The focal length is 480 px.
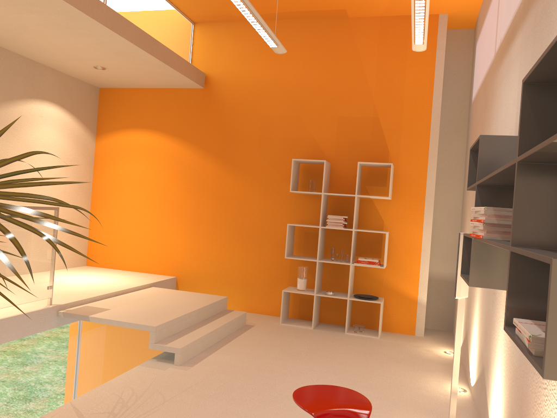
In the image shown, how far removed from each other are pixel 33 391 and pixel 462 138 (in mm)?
5482

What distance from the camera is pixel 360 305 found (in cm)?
594

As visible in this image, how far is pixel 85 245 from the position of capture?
275 inches

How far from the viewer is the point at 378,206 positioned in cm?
591

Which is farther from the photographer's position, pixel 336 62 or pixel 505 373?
pixel 336 62

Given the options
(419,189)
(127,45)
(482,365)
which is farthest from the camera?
(419,189)

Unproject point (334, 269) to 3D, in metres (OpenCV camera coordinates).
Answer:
(0.70, 0.76, 6.04)

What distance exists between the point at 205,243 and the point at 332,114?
2.40m

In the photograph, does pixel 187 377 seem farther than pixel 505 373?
Yes

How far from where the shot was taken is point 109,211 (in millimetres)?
6942

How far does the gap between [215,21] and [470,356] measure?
5.13 meters

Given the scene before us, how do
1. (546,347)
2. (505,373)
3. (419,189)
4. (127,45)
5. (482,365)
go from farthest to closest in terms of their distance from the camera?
1. (419,189)
2. (127,45)
3. (482,365)
4. (505,373)
5. (546,347)

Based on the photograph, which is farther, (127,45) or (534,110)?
(127,45)

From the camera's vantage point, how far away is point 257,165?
635cm

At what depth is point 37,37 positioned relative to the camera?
16.2ft

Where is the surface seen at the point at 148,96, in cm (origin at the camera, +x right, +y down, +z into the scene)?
(-184, -159, 681)

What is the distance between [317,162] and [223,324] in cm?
222

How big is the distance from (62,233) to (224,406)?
13.8ft

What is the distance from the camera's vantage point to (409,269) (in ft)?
19.0

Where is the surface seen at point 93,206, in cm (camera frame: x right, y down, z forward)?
(-269, -4, 702)

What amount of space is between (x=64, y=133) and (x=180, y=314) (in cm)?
329

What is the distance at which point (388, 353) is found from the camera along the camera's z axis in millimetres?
4921

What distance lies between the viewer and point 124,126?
690 centimetres
